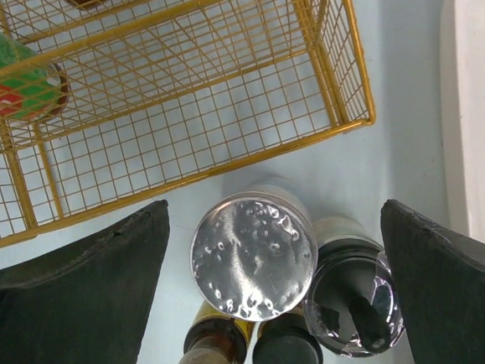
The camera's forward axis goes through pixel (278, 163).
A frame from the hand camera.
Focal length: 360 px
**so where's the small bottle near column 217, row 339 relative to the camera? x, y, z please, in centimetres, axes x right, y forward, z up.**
(-3.3, 19.4, -9.5)

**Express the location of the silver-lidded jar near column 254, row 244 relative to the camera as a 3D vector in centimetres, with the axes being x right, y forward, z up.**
(-1.1, 15.9, -3.6)

